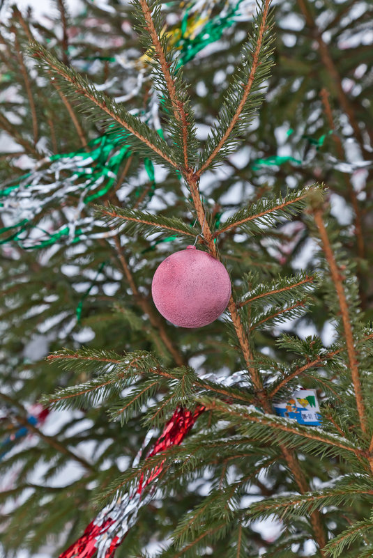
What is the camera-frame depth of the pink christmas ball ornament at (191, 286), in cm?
111.9
